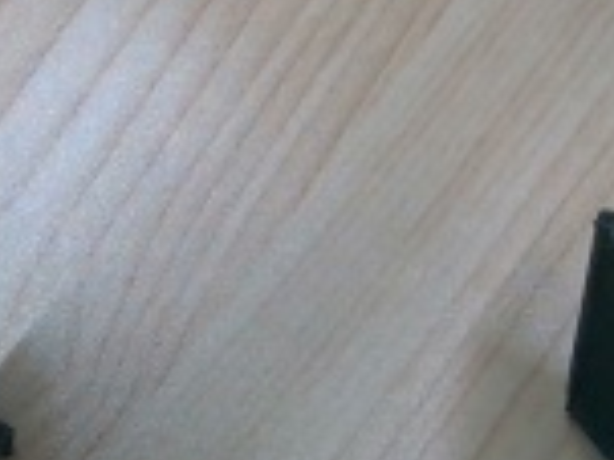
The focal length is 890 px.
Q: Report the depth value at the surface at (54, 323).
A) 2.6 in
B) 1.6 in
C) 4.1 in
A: C
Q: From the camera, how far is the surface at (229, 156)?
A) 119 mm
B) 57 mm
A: A
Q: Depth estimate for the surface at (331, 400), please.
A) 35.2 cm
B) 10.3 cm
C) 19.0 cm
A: B
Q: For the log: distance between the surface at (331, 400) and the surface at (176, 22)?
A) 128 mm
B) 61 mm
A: B
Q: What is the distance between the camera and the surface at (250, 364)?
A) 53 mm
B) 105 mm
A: B
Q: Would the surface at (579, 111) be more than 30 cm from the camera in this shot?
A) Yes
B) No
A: B
